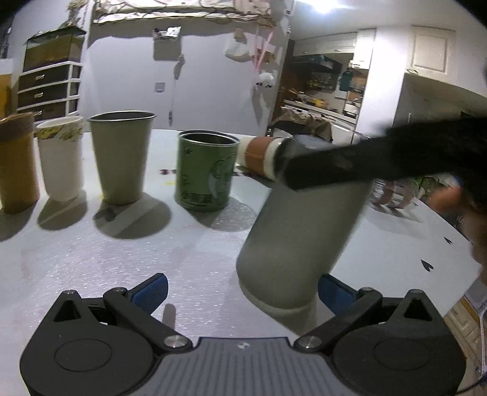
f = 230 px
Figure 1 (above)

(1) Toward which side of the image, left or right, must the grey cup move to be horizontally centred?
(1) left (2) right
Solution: 2
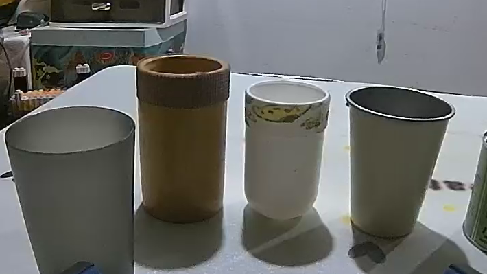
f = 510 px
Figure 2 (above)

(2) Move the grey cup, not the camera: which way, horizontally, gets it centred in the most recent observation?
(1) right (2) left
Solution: 2
